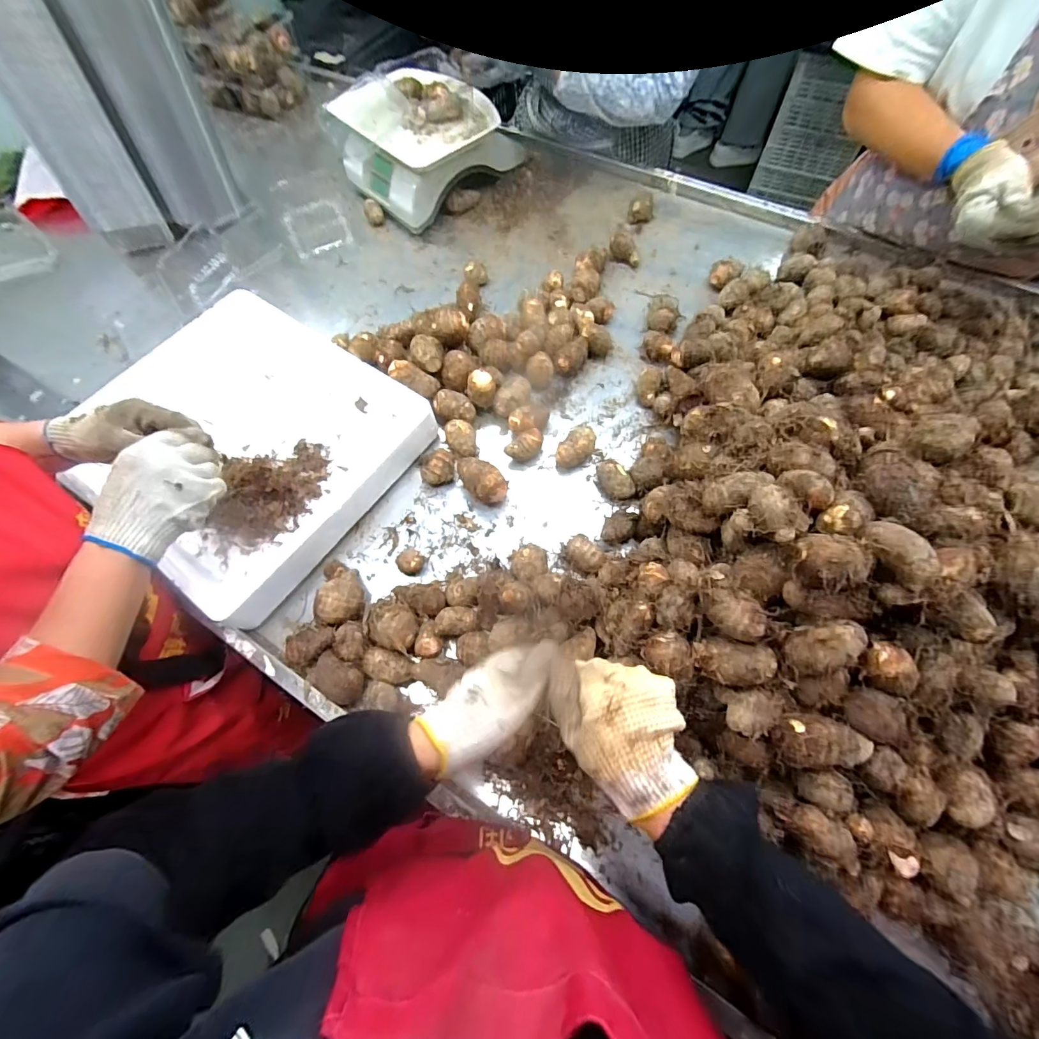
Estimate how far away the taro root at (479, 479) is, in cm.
62.9
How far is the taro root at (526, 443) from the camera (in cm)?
65.3
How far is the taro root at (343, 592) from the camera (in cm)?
57.3
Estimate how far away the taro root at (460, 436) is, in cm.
66.4
